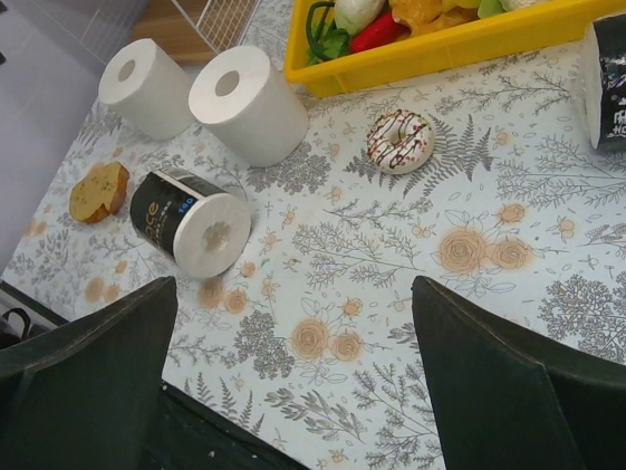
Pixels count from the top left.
Could a parallel gripper set to 3 centimetres close around the white donut? (yes/no)
Answer:
No
Estimate depth: the white donut.
Answer:
44.9 centimetres
Judging by the image, how wide do you think the bread slice is?
Answer:
11.0 centimetres
Which one is deeper in the image, the carried roll located at (189, 217) or the bread slice?
Answer:
The bread slice
Let me know whether the carried roll located at (189, 217) exceeds 3.7 centimetres in width. (yes/no)
Answer:
Yes
Please work out how wide the white roll located at (243, 99) is.
Answer:
10.1 centimetres
